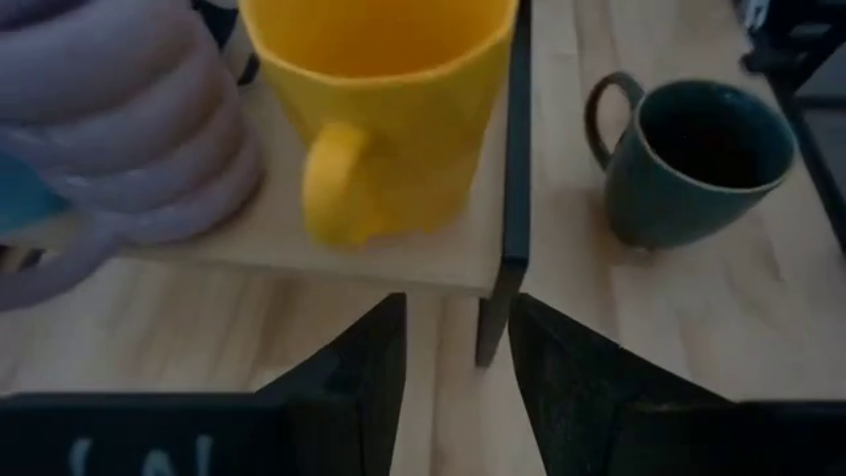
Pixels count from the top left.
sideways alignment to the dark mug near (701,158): right: 0.206 m
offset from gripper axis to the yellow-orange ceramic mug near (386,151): left: 0.023 m, then up: 0.035 m
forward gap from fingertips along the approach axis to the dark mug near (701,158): 0.241 m
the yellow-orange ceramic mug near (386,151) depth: 0.142 m
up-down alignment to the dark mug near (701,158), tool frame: up: 0.003 m
